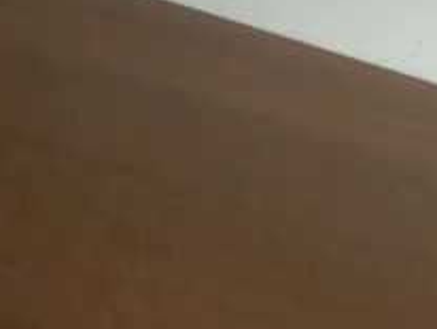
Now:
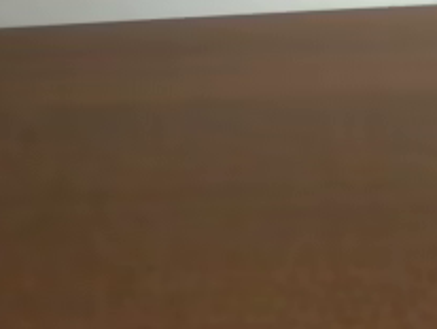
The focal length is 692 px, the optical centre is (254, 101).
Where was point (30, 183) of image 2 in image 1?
out of view
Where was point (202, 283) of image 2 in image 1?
[132, 269]
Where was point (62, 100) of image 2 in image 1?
[38, 42]
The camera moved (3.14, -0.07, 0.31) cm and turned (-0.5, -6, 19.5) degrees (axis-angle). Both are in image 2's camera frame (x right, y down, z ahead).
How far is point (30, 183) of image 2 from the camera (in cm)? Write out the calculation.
Match in image 1: out of view, so can't triangulate
Estimated depth ≈ 42.5 cm
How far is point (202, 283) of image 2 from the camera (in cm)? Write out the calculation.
Match in image 1: (132, 269)
Lens distortion: small
Without the rotation = (132, 269) rotated by (0.5, 6, -19.5) degrees = (266, 280)
Parallax in x = 266 - 202 = 64 px
Pixels from centre = 266 - 254 = 12 px
Depth = (focal length × move right - pixels from centre × move ahead) / parallax = (692 × 3.14 - 12 × 0.31) / 64 = (2172.88 - 3.72) / 64 = 2169.16 / 64 = 33.9 cm
